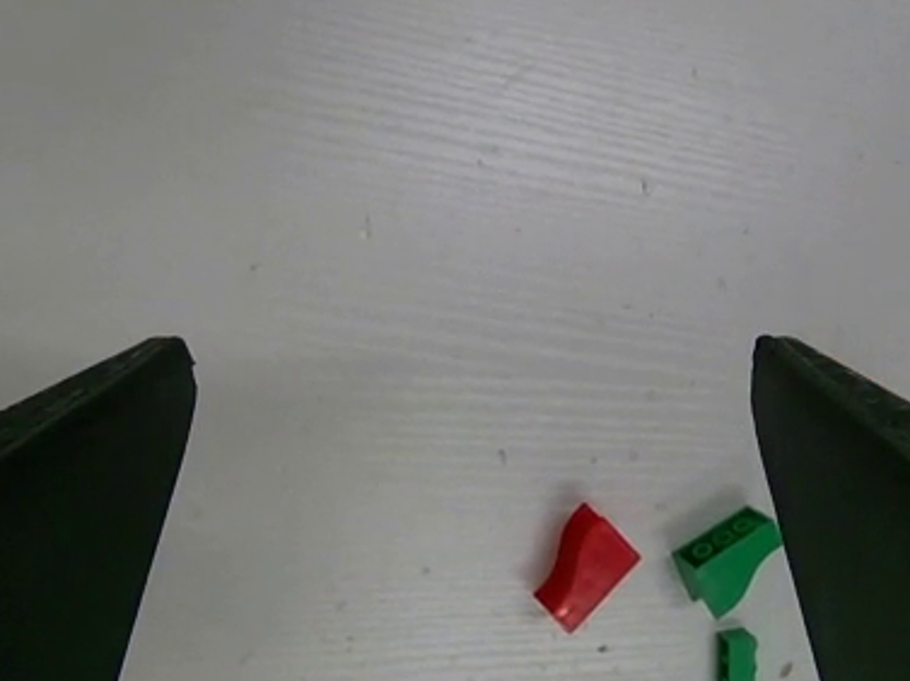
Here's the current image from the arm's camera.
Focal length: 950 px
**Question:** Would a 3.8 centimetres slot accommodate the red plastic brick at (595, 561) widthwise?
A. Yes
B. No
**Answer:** A. Yes

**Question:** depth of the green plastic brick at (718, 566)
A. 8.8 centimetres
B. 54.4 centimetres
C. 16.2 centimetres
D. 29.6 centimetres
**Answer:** D. 29.6 centimetres

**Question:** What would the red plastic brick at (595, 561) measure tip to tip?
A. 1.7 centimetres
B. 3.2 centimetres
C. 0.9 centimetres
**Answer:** B. 3.2 centimetres

